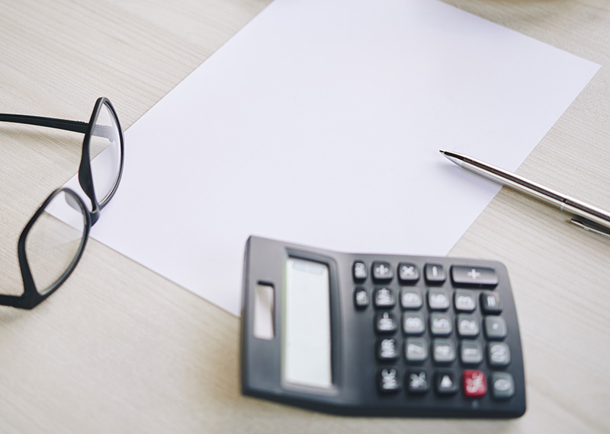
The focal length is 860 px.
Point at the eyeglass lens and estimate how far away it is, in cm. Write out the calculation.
Location: (55, 240)
Edges: (38, 291), (70, 195)
Size in the image = sqrt((70 - 38)^2 + (291 - 195)^2) = 101 px
True size ≈ 5.3 cm
Depth = focal length * true size / size in the image = 860 * 5.3 / 101 = 45.1 cm
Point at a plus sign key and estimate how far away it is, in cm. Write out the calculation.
Location: (473, 276)
Edges: (451, 274), (497, 279)
Size in the image = sqrt((497 - 451)^2 + (279 - 274)^2) = 46 px
True size ≈ 2.2 cm
Depth = focal length * true size / size in the image = 860 * 2.2 / 46 = 41.1 cm
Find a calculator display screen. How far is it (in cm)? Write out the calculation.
Location: (306, 324)
Edges: (306, 260), (308, 385)
Size in the image = sqrt((308 - 306)^2 + (385 - 260)^2) = 125 px
True size ≈ 5.9 cm
Depth = focal length * true size / size in the image = 860 * 5.9 / 125 = 40.6 cm
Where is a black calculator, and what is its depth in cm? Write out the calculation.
Location: (380, 334)
Edges: (243, 314), (520, 355)
Size in the image = sqrt((520 - 243)^2 + (355 - 314)^2) = 280 px
True size ≈ 13.1 cm
Depth = focal length * true size / size in the image = 860 * 13.1 / 280 = 40.2 cm
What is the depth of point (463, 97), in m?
0.504
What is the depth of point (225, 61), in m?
0.524
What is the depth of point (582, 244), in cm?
44.9
